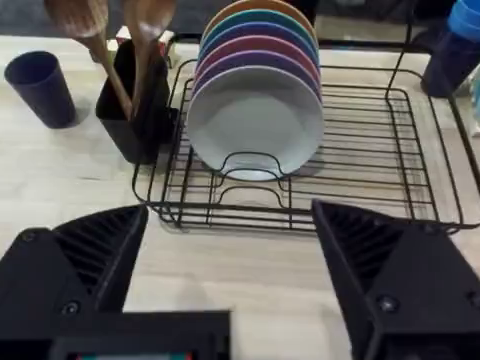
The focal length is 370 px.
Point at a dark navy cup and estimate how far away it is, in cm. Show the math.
Position in the image: (45, 104)
Endpoints: (27, 104), (62, 74)
Span in pixels = sqrt((62 - 27)^2 + (104 - 74)^2) = 46 px
Real span ≈ 6.6 cm
Depth = focal length * real span / span in pixels = 370 * 6.6 / 46 = 53.1 cm
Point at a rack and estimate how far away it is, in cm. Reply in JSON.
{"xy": [385, 165], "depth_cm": 53.9}
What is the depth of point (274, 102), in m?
0.46
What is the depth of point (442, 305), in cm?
11.3
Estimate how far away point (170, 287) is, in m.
0.45
